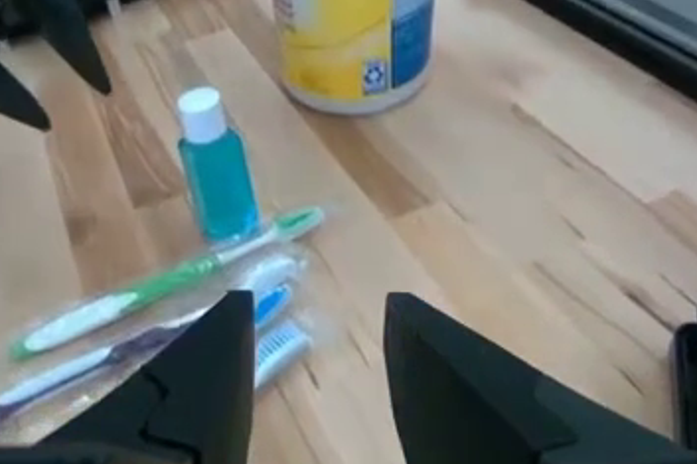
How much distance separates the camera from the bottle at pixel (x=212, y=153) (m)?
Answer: The camera is 0.335 m from the bottle at pixel (x=212, y=153).
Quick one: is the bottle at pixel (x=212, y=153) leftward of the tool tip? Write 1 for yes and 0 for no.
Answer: 1
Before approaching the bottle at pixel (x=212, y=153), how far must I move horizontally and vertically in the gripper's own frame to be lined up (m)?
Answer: The sideways and vertical offset from the gripper's axis to the bottle at pixel (x=212, y=153) is 0.036 m to the left and 0.035 m down.
